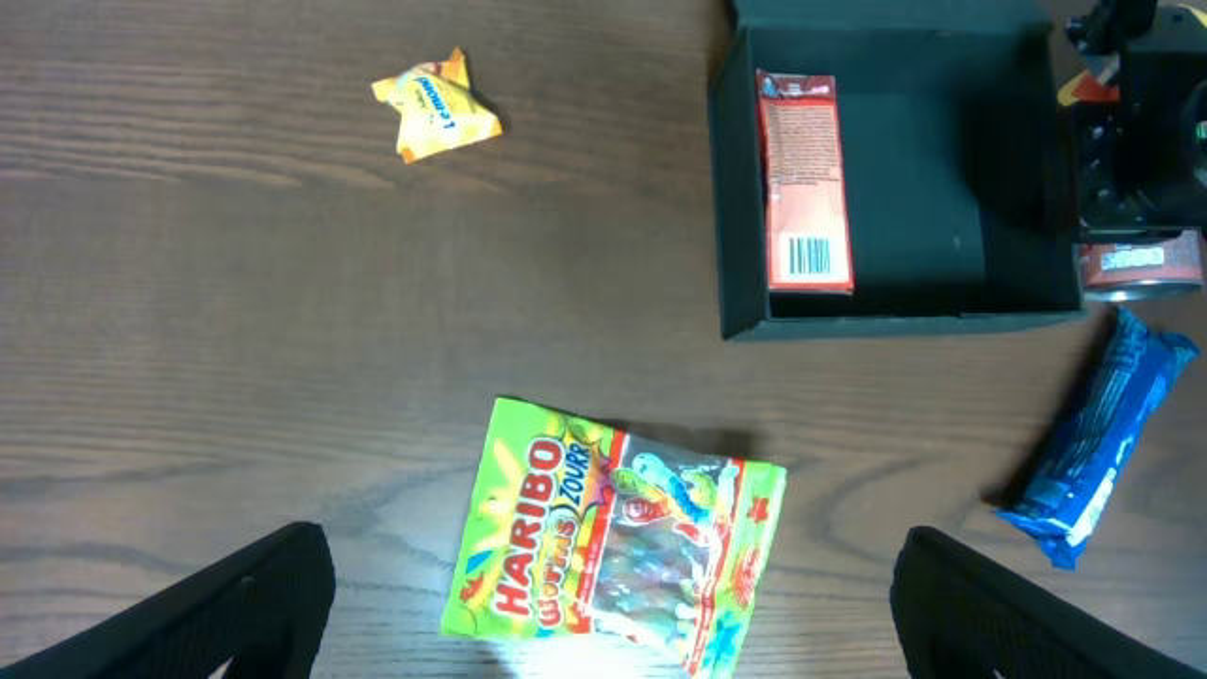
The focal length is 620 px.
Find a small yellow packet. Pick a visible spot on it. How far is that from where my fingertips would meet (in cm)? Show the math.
Where the fingertips would meet: at (602, 557), depth ≈ 9.5 cm
Small yellow packet: at (434, 104), depth ≈ 38.1 cm
Forward = object depth - fingertip depth = 38.1 - 9.5 = 28.6 cm
Right of the fingertips ≈ -10.8 cm
Down from the fingertips ≈ -18.1 cm
Distance = √(forward² + right² + down²) = √(28.6² + (-10.8)² + (-18.1)²) = 35.5 cm
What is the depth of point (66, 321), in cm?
38.1
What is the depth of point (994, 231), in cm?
42.8
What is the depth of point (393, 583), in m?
0.38
